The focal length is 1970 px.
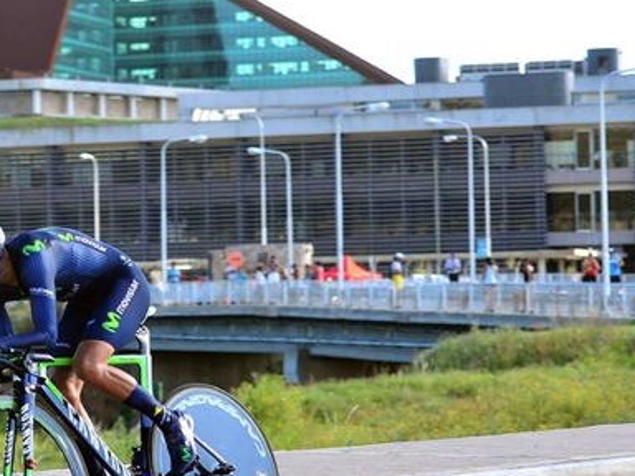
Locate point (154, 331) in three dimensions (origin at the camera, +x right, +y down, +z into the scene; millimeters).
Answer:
(-5604, 3215, 67643)

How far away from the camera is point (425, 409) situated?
30.2 meters

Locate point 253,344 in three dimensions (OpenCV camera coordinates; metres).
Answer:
(-2.09, 3.49, 64.47)

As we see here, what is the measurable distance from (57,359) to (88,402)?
4765 cm

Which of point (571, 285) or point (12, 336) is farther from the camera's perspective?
point (571, 285)

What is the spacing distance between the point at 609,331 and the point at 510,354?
2.28m

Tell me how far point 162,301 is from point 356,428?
1749 inches

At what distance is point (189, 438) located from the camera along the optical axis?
876 cm

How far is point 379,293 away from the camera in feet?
193

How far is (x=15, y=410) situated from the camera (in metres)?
8.16

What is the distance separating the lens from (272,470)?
9212mm

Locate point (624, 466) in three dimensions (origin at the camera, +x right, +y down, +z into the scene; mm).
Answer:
(2014, 1504, 12995)

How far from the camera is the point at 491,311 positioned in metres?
53.7

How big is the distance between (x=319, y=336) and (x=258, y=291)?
10.1 ft

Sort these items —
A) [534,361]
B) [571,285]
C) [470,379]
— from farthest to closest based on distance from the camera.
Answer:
[571,285] > [534,361] > [470,379]

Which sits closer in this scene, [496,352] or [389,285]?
[496,352]

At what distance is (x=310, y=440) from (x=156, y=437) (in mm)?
11123

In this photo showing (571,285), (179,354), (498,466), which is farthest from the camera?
(179,354)

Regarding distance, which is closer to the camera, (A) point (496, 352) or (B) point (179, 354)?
(A) point (496, 352)

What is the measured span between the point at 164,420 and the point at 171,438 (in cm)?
9

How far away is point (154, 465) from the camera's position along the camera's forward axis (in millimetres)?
8723

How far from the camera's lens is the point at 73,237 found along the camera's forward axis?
8457mm

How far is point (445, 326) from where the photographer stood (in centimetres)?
5611
